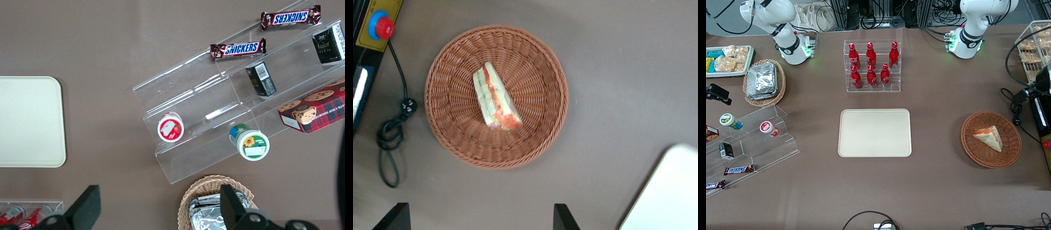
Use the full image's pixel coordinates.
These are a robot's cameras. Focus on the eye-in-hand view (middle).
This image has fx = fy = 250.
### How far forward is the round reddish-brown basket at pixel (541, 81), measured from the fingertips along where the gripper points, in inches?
15.0

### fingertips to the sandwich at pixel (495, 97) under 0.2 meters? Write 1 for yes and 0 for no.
0

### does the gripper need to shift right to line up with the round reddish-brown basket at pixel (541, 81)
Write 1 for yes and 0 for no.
1

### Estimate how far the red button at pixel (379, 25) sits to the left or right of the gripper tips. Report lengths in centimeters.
left: 21.7

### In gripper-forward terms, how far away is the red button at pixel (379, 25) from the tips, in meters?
0.335

